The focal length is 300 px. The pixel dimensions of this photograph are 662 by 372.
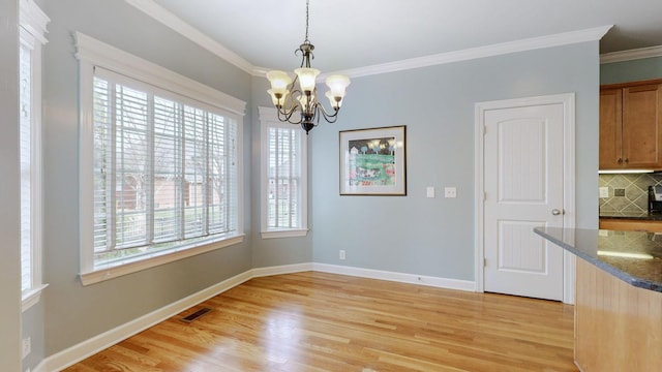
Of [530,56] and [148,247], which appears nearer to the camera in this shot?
[148,247]

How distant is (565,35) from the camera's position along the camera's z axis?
116 inches

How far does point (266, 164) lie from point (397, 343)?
2.57 m

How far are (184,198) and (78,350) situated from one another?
135 cm

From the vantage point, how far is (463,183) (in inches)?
133

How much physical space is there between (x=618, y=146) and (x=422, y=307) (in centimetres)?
272

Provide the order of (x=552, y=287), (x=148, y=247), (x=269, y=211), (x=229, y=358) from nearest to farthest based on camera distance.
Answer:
(x=229, y=358)
(x=148, y=247)
(x=552, y=287)
(x=269, y=211)

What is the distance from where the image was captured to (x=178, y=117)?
2.78 m

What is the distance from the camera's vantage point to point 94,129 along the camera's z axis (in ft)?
6.94

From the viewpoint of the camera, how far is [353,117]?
3871 millimetres

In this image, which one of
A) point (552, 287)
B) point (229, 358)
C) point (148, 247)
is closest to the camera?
point (229, 358)

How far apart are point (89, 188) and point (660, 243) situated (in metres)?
3.51

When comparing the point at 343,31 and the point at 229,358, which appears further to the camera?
the point at 343,31

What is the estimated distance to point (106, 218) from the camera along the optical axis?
2.20 m

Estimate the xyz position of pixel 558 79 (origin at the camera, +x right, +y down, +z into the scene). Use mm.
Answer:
(2316, -1092, 3018)

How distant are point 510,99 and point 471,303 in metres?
2.19

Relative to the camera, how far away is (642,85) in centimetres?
308

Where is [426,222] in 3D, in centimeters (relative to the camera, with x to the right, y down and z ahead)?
(115, 44, 355)

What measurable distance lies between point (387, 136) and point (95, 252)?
308 centimetres

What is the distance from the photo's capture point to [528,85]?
10.2ft

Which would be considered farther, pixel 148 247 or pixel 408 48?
pixel 408 48

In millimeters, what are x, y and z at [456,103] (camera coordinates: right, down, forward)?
(1440, -942, 3391)

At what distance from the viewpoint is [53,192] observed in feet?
6.24
